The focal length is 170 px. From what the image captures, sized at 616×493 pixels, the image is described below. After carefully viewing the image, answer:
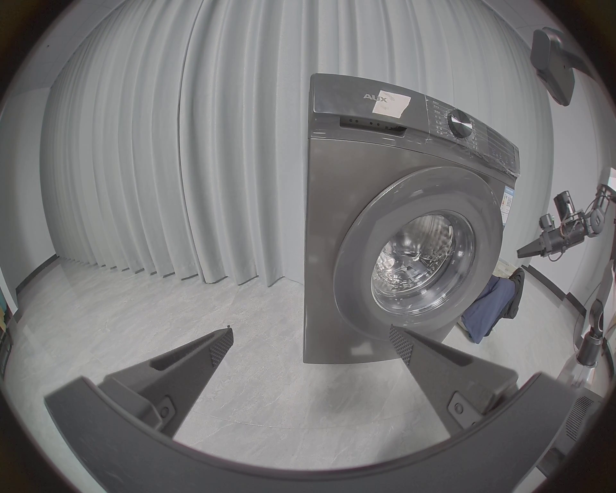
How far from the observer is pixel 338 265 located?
0.322 metres

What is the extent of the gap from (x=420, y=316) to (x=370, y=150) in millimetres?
461

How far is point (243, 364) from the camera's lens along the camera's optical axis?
1.792 feet

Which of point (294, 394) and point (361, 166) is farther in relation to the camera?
point (294, 394)

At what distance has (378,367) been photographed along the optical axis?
0.541 metres

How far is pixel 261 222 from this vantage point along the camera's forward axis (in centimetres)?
82.5

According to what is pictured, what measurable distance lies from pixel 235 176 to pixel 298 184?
0.323m

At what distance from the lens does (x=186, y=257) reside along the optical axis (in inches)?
36.42

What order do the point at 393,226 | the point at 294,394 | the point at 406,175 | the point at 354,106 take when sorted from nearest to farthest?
the point at 354,106 → the point at 406,175 → the point at 393,226 → the point at 294,394

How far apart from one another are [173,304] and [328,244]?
3.236ft

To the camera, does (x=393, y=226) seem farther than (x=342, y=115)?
Yes

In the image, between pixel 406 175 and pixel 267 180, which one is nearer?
pixel 406 175

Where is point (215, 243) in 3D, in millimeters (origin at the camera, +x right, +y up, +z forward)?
(-542, 16, 910)

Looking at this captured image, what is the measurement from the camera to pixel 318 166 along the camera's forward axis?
272 mm

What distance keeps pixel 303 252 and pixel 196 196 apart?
64.2 cm

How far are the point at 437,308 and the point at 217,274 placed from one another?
1.109 meters

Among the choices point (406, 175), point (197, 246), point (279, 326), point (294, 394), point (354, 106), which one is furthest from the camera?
point (197, 246)

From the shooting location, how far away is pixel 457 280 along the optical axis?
1.246 feet

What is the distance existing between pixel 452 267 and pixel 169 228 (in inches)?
51.97

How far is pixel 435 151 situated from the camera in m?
0.240

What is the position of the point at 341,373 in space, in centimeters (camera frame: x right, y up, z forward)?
(12.9, -48.1, 53.1)

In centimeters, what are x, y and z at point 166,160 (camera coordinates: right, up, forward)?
(-75.2, 46.1, 66.2)

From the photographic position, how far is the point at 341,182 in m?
0.284
